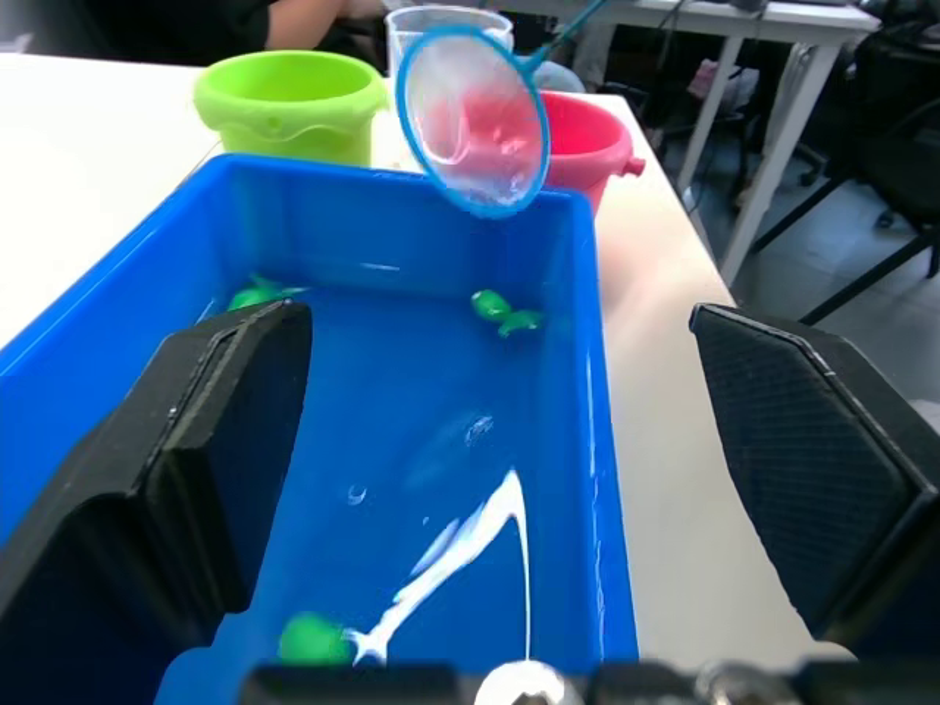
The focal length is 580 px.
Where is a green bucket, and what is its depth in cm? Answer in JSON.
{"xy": [266, 84], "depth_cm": 38.7}
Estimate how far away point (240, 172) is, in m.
0.287
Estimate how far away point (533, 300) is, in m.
0.300
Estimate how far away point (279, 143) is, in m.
0.317
